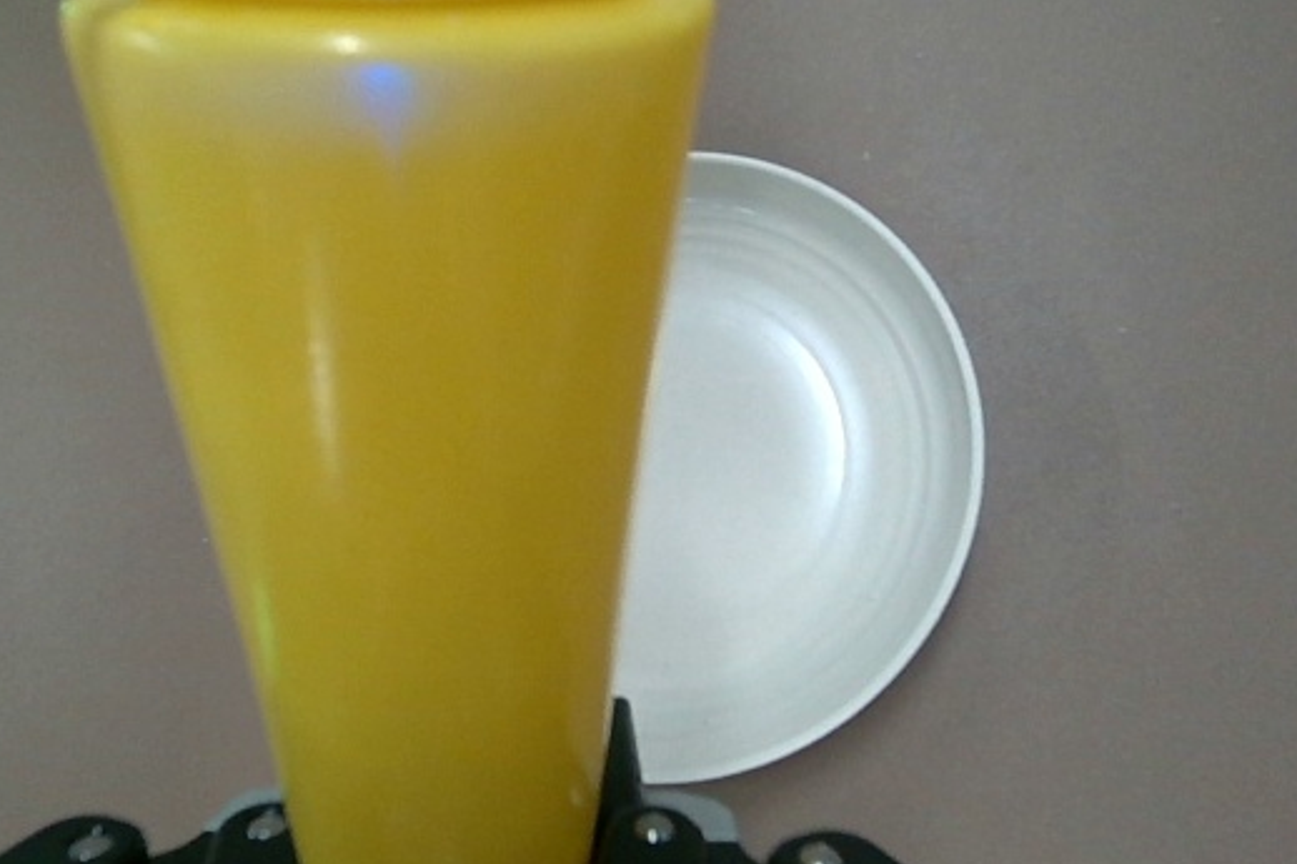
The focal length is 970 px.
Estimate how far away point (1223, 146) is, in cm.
29.3
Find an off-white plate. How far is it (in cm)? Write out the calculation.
Location: (807, 492)
Edge pixels: (769, 758), (851, 201)
Size in the image = sqrt((851 - 769)**2 + (758 - 201)**2) = 563 px
True size ~ 16.6 cm
Distance = focal length * true size / size in the image = 970 * 16.6 / 563 = 28.6 cm
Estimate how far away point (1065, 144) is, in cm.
30.8
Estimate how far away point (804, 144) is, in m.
0.337
